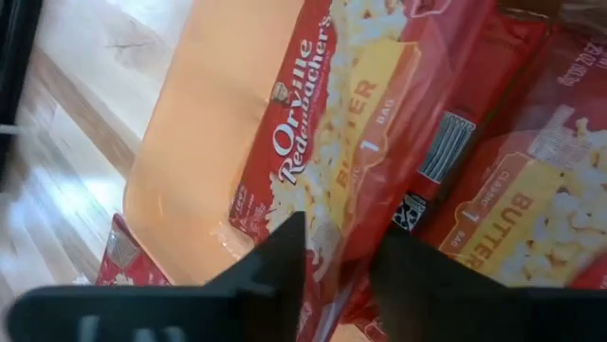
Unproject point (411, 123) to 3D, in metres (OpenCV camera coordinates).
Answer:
(0.026, -0.012, 0.076)

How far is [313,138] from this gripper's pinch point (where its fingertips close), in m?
0.032

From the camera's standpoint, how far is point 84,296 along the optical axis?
3.5 cm

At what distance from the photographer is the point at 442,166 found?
100mm

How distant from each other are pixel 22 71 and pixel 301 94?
0.501 m

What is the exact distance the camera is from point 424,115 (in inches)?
2.95

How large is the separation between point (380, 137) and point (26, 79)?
55.8cm

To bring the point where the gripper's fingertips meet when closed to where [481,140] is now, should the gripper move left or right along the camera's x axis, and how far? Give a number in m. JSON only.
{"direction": "right", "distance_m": 0.045}

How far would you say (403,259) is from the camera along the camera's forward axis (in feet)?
0.233

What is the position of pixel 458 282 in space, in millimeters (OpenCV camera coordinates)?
(30, 22, 60)

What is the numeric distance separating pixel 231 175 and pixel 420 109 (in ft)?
0.448

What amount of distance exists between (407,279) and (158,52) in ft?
0.937

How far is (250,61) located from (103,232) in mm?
241

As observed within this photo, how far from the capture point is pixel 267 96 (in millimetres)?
174

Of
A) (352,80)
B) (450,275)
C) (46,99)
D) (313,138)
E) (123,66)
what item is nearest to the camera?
(450,275)

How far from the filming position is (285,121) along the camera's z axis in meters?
0.128

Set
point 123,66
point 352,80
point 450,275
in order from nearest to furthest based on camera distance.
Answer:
point 450,275
point 352,80
point 123,66

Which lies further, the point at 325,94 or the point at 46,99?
the point at 46,99

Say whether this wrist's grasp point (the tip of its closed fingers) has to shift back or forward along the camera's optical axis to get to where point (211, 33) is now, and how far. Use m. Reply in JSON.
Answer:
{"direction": "forward", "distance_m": 0.110}

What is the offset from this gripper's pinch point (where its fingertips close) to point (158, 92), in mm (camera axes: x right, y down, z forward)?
(-139, -88, 156)

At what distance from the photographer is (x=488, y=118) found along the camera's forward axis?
0.095 m

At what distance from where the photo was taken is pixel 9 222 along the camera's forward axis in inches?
17.50

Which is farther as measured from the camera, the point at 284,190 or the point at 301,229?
the point at 284,190

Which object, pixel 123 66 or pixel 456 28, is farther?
pixel 123 66

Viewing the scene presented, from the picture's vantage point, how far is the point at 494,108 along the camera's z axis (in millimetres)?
94

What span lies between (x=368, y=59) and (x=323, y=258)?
0.058 meters

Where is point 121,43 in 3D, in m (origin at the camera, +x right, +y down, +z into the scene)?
(-0.188, -0.132, 0.309)
